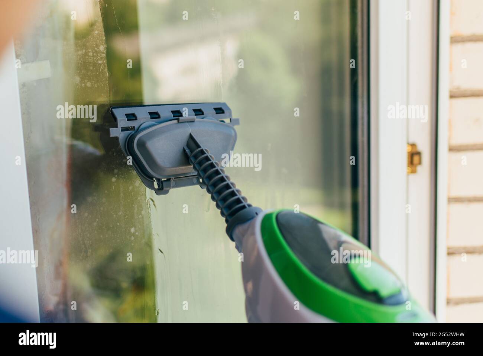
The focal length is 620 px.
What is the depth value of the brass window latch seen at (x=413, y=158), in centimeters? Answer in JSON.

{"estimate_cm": 98}

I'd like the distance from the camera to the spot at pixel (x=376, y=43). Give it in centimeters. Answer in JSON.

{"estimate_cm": 95}

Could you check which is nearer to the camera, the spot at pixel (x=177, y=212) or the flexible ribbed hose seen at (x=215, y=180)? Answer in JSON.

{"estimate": "flexible ribbed hose seen at (x=215, y=180)"}

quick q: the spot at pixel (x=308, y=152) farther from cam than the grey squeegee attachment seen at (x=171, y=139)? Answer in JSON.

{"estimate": true}

